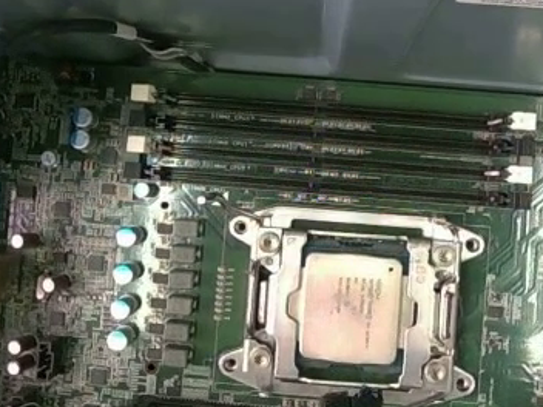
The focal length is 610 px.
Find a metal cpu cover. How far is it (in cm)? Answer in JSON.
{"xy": [370, 301], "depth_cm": 24.0}
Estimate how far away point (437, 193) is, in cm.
24.8
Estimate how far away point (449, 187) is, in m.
0.25
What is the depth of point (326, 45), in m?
0.20
